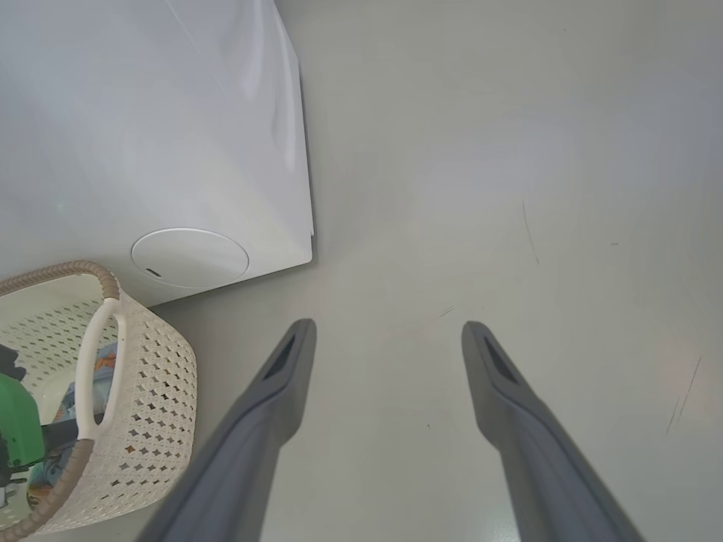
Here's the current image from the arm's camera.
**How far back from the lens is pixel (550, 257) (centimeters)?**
34.2 cm

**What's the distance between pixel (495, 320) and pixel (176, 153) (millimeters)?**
288 mm

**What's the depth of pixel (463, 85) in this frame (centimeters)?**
47.9 cm

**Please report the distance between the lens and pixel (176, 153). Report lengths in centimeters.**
25.7 cm

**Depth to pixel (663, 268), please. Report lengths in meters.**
0.308 m

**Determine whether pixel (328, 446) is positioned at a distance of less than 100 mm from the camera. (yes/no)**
No

